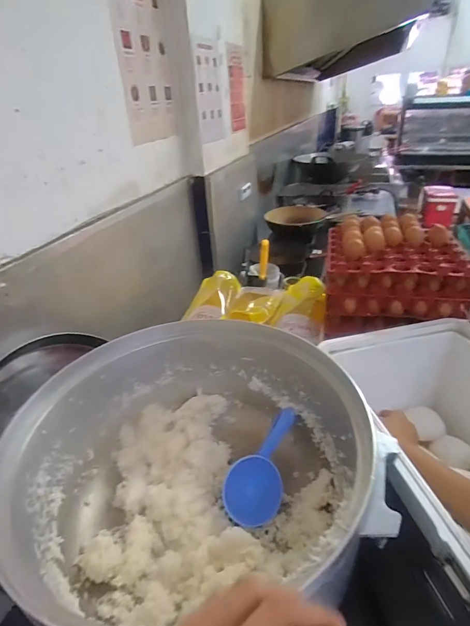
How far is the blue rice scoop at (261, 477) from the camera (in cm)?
58.7
